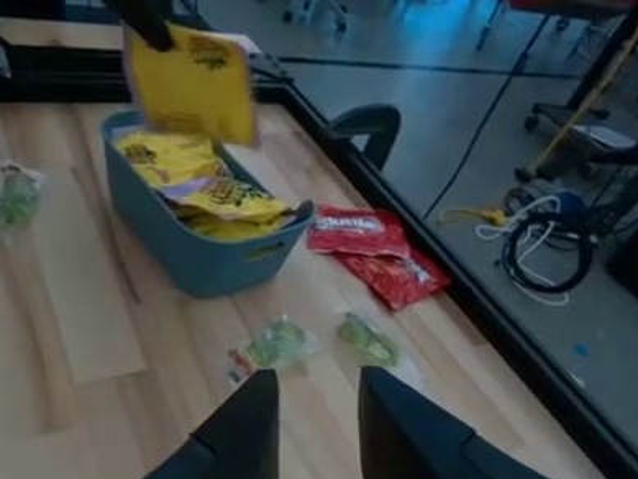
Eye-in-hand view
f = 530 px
How far is the blue-grey bin located at column 200, row 246 from where the picture was taken? Roughly is fine. Tell me briefly. Answer: Looks like 32cm.
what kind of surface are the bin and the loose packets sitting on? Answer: they're on a light wood-look tabletop with a dark raised edge.
For my lab report, what is the width of the yellow candy packet located at column 192, row 82? Roughly is fine. Tell me briefly. Answer: I'd say 7cm.
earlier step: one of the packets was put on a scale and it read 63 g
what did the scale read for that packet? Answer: 63 g
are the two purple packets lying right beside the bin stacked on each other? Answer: they overlap, but they're red, not purple
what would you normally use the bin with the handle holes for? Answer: storing or carrying small items
